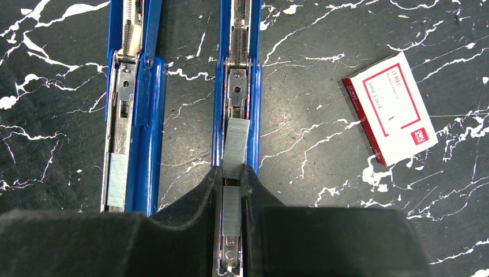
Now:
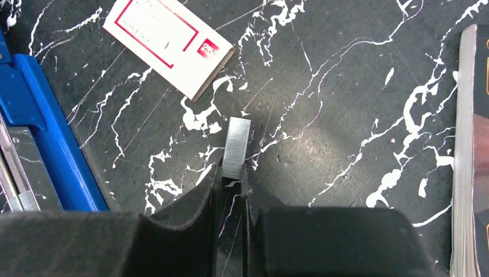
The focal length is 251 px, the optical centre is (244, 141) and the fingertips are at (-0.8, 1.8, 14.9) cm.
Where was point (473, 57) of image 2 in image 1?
out of view
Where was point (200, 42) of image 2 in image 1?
[416, 128]
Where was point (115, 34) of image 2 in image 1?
[357, 89]
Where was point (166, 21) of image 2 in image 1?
[402, 100]
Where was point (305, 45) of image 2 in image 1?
[479, 159]
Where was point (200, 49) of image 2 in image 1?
[414, 133]
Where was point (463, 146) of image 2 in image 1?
out of view
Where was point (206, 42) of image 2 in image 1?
[421, 130]
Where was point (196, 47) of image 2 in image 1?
[412, 130]
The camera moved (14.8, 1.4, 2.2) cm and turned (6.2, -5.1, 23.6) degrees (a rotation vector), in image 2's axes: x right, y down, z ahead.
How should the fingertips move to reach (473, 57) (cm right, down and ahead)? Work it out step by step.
Match in image 1: out of view, so can't triangulate
Depth by eye ~ 13.4 cm
Right of the camera ~ 12.4 cm
Down from the camera ~ -4.5 cm
From the fingertips = (right, down, depth) - fingertips = (12.4, -4.5, 13.4) - (-0.8, 1.8, 14.9) = (13.2, -6.3, -1.5) cm
Between the fingers? no
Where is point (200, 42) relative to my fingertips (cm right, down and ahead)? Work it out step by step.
Match in image 1: (416, 128)
Lens distortion: small
With the camera's turn undone = (416, 128) rotated by (-6.2, 5.1, -23.6) degrees = (432, 79)
Disparity in x = 432 - 200 = 232 px
Pixels from centre = 432 - 244 = 188 px
Depth = (focal length * move right - pixels from centre * move ahead) / disparity = (251 * 14.8 - 188 * 2.2) / 232 = (3714.8 - 413.6) / 232 = 3301.2 / 232 = 14.2 cm
Right of the camera = (x - centre x) * depth / focal length = (200 - 244) * 14.2 / 251 = -2.5 cm
Down from the camera = (y - centre y) * depth / focal length = (42 - 141) * 14.2 / 251 = -5.6 cm
From the fingertips = (right, down, depth) - fingertips = (-2.5, -5.6, 14.2) - (-0.8, 1.8, 14.9) = (-1.7, -7.4, -0.7) cm
Between the fingers? no
